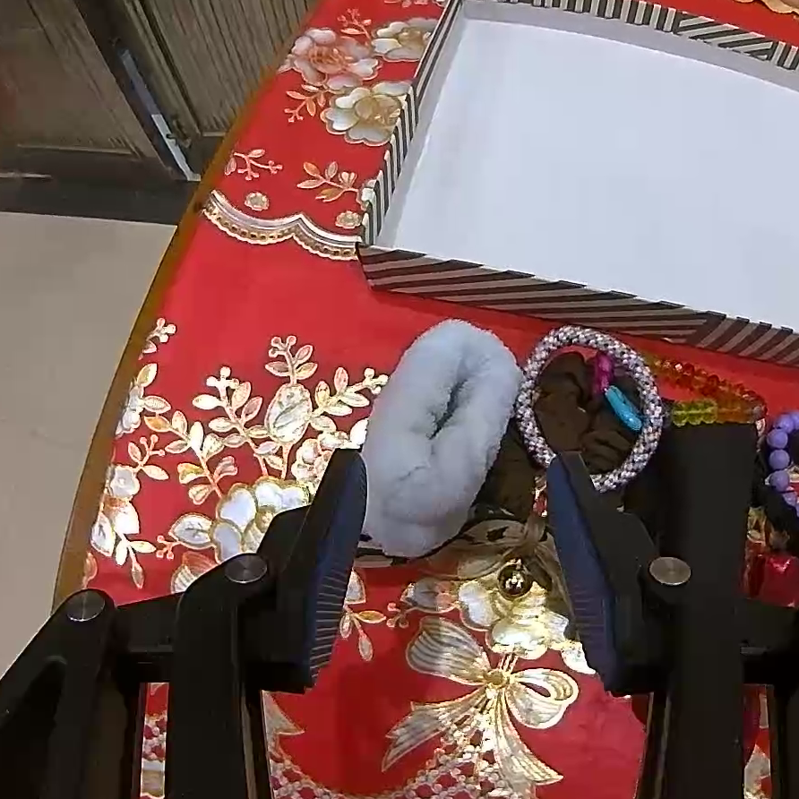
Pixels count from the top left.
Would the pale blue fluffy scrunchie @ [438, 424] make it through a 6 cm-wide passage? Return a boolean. true
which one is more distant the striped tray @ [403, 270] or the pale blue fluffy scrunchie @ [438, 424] the striped tray
